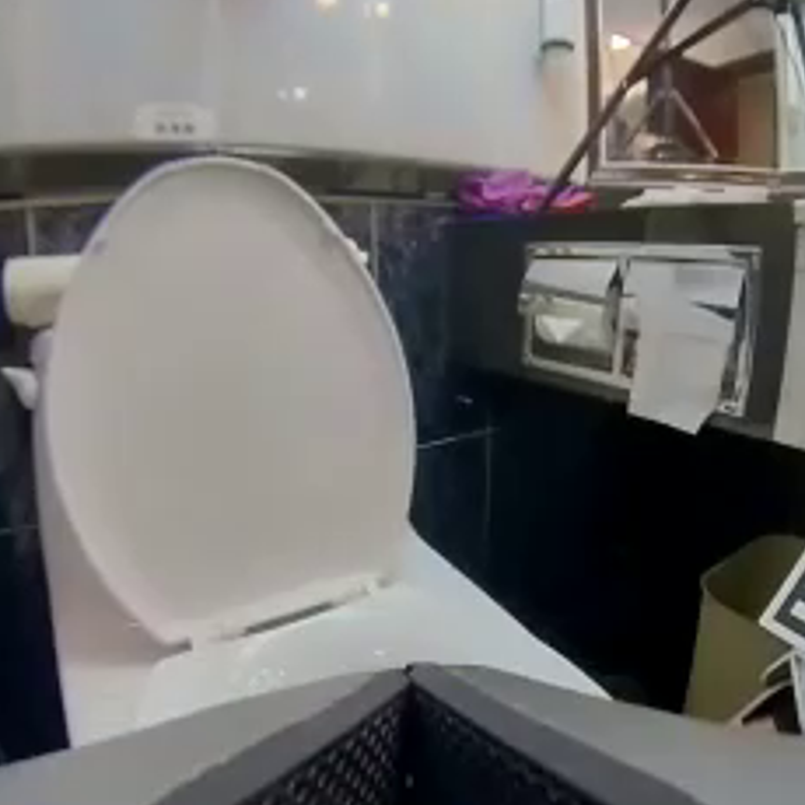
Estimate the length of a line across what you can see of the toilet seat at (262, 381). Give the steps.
Actual span ≈ 35.0 cm
Opposite edges: (46, 451), (396, 339)
Span in pixels = √((396 - 46)² + (451 - 339)²) = 367 px
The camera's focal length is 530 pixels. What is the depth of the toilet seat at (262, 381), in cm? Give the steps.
Distance from the camera = focal length · actual span / span in pixels = 530 · 35.0 / 367 = 50.5 cm
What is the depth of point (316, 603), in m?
0.49
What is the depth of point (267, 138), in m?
0.65
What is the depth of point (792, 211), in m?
0.39
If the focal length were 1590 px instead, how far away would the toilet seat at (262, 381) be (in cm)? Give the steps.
Distance from the camera = focal length · actual span / span in pixels = 1590 · 35.0 / 367 = 151.6 cm
